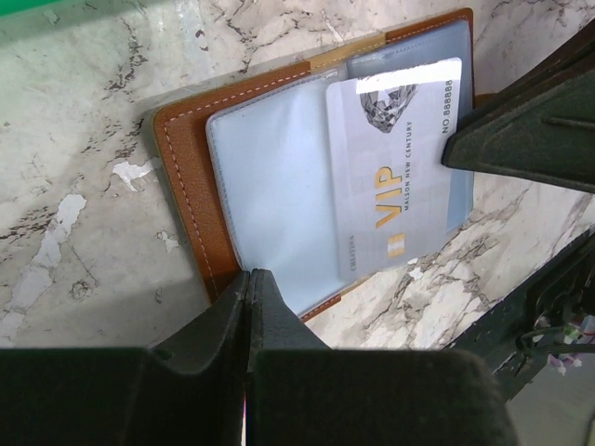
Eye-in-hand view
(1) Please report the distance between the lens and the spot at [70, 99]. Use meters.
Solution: 0.102 metres
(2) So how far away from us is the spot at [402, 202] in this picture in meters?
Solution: 0.171 metres
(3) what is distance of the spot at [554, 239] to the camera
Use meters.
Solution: 0.336 metres
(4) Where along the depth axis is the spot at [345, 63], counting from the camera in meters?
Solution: 0.143 metres
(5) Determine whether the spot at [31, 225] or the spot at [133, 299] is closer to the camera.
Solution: the spot at [31, 225]
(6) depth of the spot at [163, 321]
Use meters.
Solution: 0.137 metres
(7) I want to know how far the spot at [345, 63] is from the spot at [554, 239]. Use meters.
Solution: 0.279 metres
